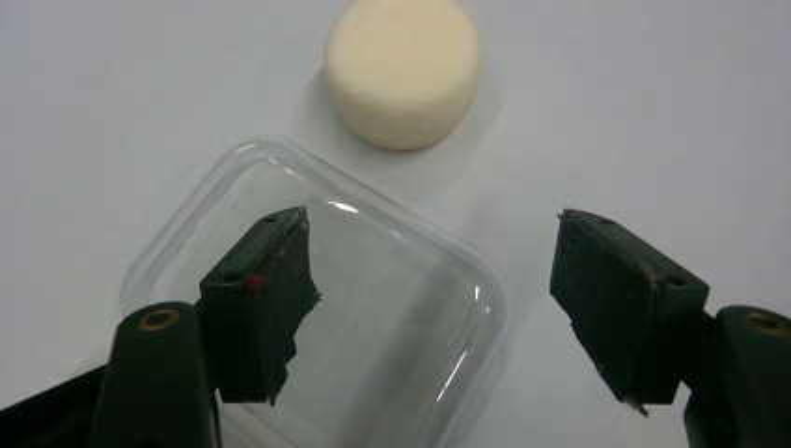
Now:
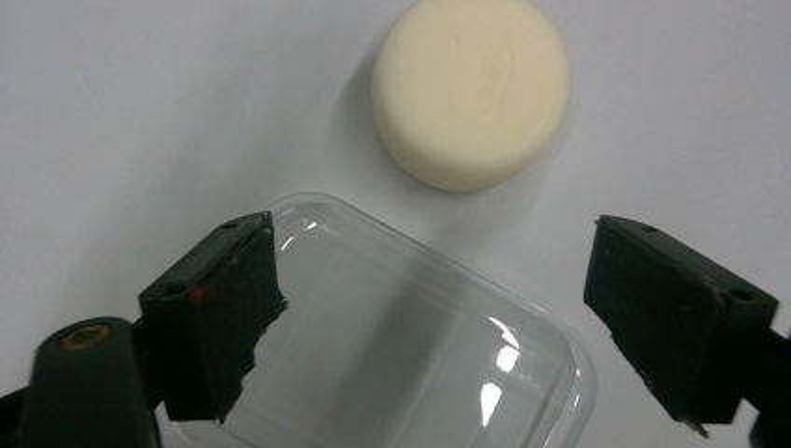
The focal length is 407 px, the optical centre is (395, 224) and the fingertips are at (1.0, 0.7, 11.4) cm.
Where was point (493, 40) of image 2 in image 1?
[417, 18]
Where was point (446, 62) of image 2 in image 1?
[379, 33]
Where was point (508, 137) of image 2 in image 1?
[426, 81]
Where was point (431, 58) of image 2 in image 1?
[368, 31]
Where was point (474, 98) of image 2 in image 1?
[399, 56]
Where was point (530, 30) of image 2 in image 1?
[447, 12]
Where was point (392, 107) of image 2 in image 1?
[336, 68]
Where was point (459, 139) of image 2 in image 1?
[385, 82]
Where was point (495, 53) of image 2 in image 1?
[417, 27]
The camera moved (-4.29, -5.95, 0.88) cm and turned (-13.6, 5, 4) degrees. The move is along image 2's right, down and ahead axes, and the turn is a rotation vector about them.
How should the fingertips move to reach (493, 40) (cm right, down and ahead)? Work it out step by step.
In image 1: (417, 18)
Lens distortion: small
Without the rotation = (417, 18) rotated by (13.6, -5, -4) degrees = (361, -123)
Parallax in y = -123 - 40 = -163 px
Pixels from centre = -123 - 224 = -347 px
Depth = (focal length · move down - pixels from centre · move ahead) / parallax = (407 · (-5.95) - (-347) · 0.88) / (-163) = (-2421.65 - (-305.36)) / (-163) = -2116.29 / (-163) = 13.0 cm
Right of the camera = (x - centre x) · depth / focal length = (493 - 395) · 13.0 / 407 = 3.1 cm
Down from the camera = (y - centre y) · depth / focal length = (40 - 224) · 13.0 / 407 = -5.9 cm
Offset = (right, down, depth) - fingertips = (3.1, -5.9, 13.0) - (1.0, 0.7, 11.4) = (2.1, -6.6, 1.6) cm
Between the fingers? no
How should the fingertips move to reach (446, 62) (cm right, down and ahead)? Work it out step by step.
In image 1: (379, 33)
Lens distortion: small
Without the rotation = (379, 33) rotated by (13.6, -5, -4) degrees = (318, -102)
Parallax in y = -102 - 62 = -164 px
Pixels from centre = -102 - 224 = -326 px
Depth = (focal length · move down - pixels from centre · move ahead) / parallax = (407 · (-5.95) - (-326) · 0.88) / (-164) = (-2421.65 - (-286.88)) / (-164) = -2134.77 / (-164) = 13.0 cm
Right of the camera = (x - centre x) · depth / focal length = (446 - 395) · 13.0 / 407 = 1.6 cm
Down from the camera = (y - centre y) · depth / focal length = (62 - 224) · 13.0 / 407 = -5.2 cm
Offset = (right, down, depth) - fingertips = (1.6, -5.2, 13.0) - (1.0, 0.7, 11.4) = (0.6, -5.9, 1.6) cm
Between the fingers? no
